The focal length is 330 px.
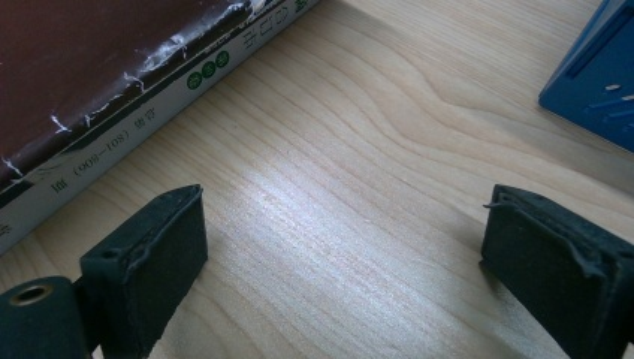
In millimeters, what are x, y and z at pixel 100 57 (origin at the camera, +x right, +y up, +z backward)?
(-67, 38, -100)

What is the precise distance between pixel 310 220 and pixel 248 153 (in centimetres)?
3.4

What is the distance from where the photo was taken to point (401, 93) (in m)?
0.130

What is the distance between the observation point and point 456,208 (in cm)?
10.7

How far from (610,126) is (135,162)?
0.169m

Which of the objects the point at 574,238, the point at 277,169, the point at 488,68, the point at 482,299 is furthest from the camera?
the point at 488,68

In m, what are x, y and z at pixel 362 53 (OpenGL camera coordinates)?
(0.020, 0.055, -0.141)

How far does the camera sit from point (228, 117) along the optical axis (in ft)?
0.412

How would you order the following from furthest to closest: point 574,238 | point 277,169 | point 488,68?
1. point 488,68
2. point 277,169
3. point 574,238

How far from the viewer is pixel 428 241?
10.2 centimetres

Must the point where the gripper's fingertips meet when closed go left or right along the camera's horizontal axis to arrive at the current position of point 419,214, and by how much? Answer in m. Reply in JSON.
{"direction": "right", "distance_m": 0.025}

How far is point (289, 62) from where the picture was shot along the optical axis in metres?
0.139

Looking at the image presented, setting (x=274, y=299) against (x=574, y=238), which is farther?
(x=274, y=299)

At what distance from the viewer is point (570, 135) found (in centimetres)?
12.0

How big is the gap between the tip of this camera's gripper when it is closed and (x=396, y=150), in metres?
0.027

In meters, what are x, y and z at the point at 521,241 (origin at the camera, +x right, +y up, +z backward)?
(0.046, -0.014, -0.073)

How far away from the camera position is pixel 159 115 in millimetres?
116

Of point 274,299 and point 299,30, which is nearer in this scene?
point 274,299

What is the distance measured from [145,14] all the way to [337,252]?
3.98 inches

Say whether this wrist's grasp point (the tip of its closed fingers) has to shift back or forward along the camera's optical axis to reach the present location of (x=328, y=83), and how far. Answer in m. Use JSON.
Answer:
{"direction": "forward", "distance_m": 0.021}

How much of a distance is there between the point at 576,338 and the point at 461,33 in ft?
0.426

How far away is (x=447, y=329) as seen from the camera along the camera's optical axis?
9.0 cm

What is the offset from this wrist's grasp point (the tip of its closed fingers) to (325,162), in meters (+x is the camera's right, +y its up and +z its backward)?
(-0.006, 0.013, -0.003)

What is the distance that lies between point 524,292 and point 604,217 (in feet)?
0.191

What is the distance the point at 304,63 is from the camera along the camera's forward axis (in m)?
0.139

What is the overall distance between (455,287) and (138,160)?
4.50 inches
